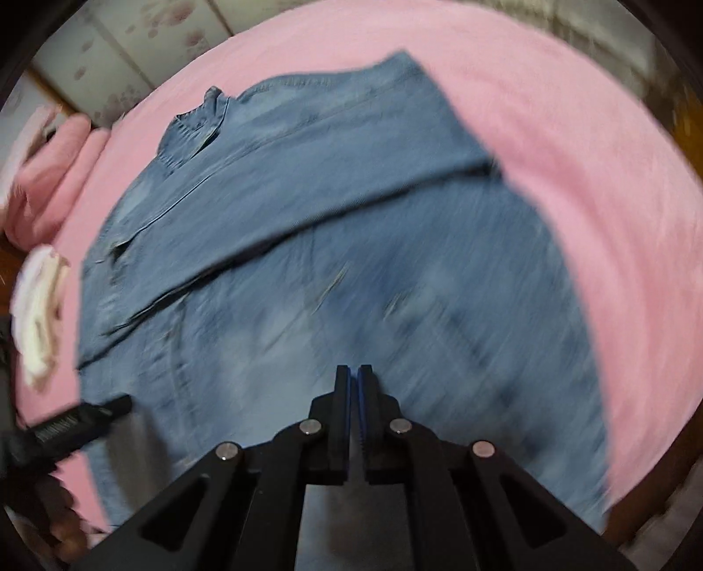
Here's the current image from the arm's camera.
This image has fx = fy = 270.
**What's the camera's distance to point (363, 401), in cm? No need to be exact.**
10 centimetres.

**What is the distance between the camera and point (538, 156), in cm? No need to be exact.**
15 centimetres.

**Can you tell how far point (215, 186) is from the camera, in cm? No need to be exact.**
21 centimetres.

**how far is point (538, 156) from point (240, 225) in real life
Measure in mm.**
236 millimetres.

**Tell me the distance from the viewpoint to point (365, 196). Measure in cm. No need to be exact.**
16 centimetres.

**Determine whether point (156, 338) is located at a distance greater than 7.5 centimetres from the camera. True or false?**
True.

